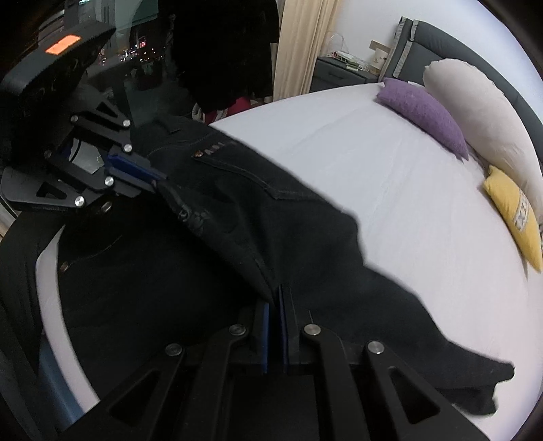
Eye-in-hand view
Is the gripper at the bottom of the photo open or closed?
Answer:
It looks closed or nearly closed.
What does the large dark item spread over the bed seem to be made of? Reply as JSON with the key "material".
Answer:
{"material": "fabric"}
Say how far the surface at (370, 63) is from the nightstand at pixel (339, 73).
Answer:
The distance is about 34.6 cm.
In this picture, how far from the camera is the nightstand at pixel (339, 73)?
Answer:
Depth: 111.7 cm.
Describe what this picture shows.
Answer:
A black robotic gripper is held over a bed with a white sheet, where a large piece of dark fabric is spread out near several pillows, with another black robot arm at the left.
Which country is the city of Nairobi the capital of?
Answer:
Kenya
Please report the distance between the lens and the surface at (370, 63).
Answer:
Its depth is about 110.5 cm.
